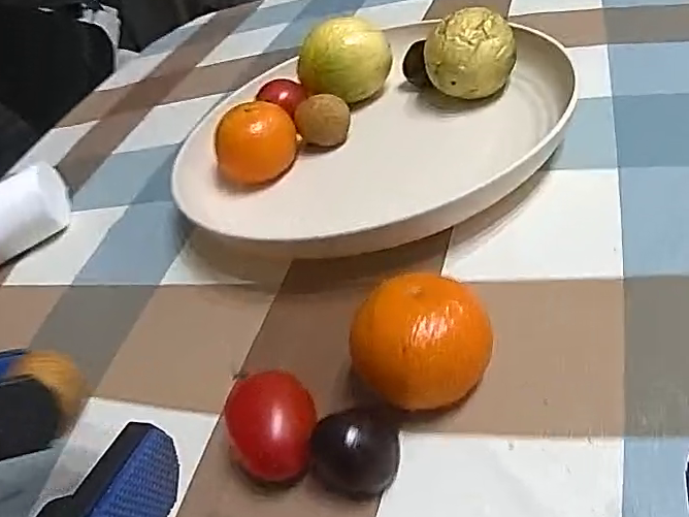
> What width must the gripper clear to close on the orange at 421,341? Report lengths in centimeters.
approx. 4.0 cm
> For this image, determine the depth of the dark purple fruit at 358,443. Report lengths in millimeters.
approx. 160 mm
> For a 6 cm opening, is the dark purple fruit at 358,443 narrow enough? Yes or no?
yes
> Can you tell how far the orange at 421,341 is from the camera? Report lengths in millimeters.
approx. 168 mm
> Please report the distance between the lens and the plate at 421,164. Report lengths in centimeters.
approx. 28.5 cm
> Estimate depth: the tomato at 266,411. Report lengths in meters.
approx. 0.170 m
